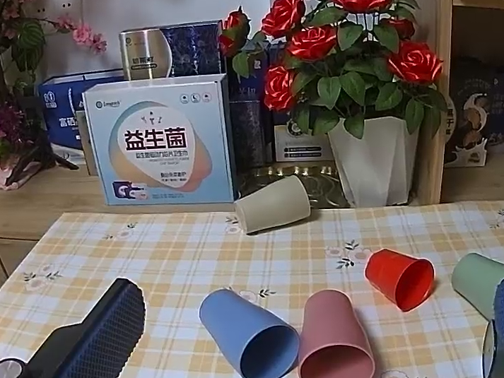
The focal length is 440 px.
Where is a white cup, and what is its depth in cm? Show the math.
Location: (282, 203)
Endpoints: (238, 218), (306, 193)
Size in pixels = √((306 − 238)² + (218 − 193)²) = 72 px
Real size ≈ 11.2 cm
Distance = focal length × real size ÷ size in pixels = 440 × 11.2 ÷ 72 = 68.4 cm
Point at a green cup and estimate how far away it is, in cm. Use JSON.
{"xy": [478, 276], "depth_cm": 47.3}
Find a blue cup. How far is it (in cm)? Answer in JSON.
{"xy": [247, 340], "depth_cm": 37.3}
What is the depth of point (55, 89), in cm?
92.3
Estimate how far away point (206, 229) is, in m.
0.685
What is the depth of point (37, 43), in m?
0.907
